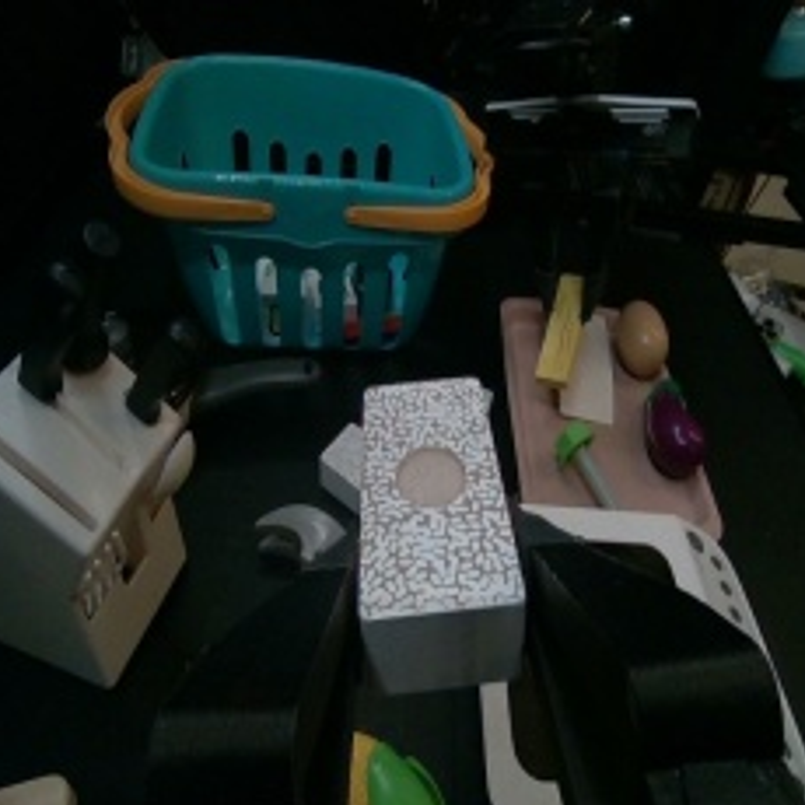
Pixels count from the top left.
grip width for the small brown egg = 1.8 inches
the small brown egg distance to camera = 19.3 inches
